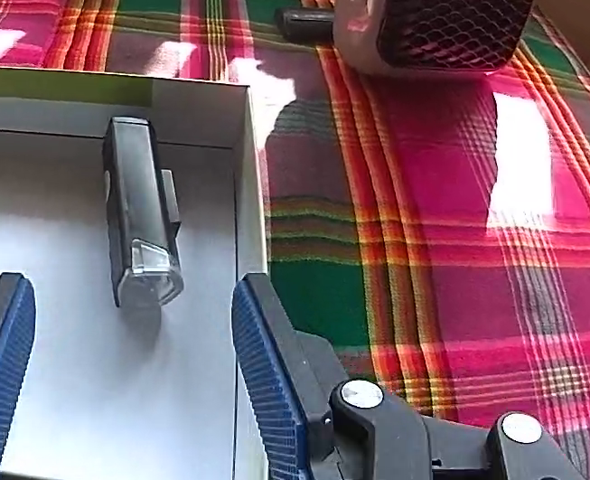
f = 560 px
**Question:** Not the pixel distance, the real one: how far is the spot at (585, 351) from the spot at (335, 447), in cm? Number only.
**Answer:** 18.3

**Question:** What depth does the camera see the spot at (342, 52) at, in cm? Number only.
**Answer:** 27.9

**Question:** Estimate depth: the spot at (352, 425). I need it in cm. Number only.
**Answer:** 8.3

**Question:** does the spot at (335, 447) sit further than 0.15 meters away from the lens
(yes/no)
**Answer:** no

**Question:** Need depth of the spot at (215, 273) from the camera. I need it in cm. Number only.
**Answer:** 19.6

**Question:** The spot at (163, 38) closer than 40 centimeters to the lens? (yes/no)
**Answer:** yes

